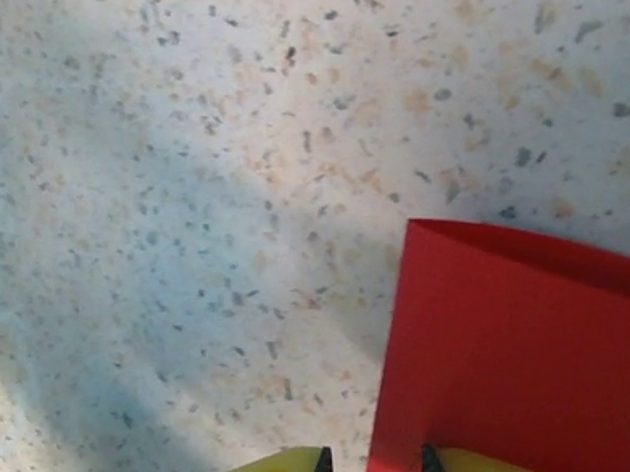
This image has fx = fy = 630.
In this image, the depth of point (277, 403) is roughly 129 millimeters.
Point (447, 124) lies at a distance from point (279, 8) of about 37 millimeters.
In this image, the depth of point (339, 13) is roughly 97 millimeters.
